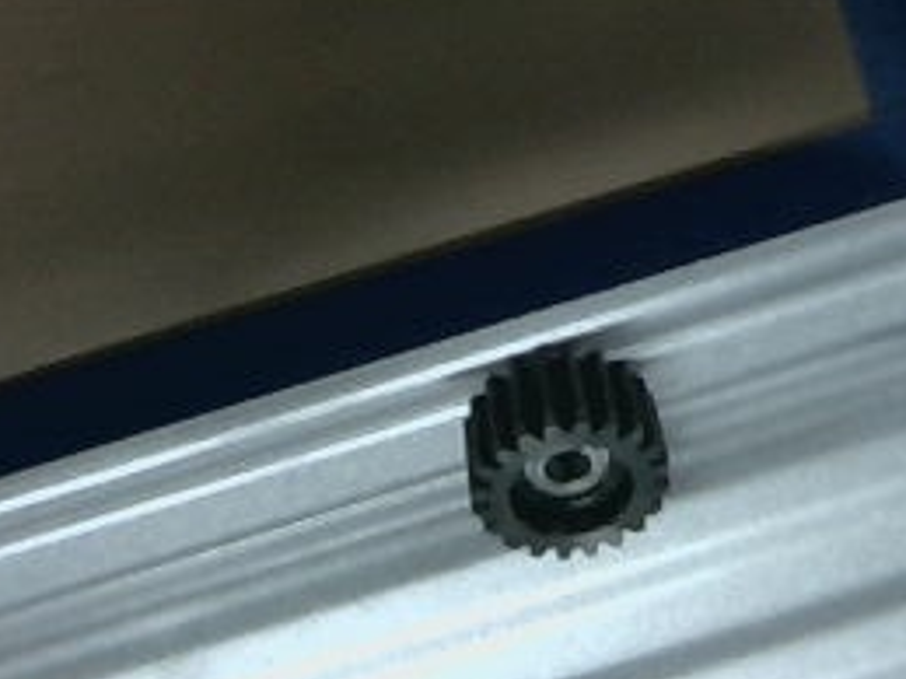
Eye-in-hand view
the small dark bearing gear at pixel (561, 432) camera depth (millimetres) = 172
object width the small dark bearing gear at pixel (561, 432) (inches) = 0.8
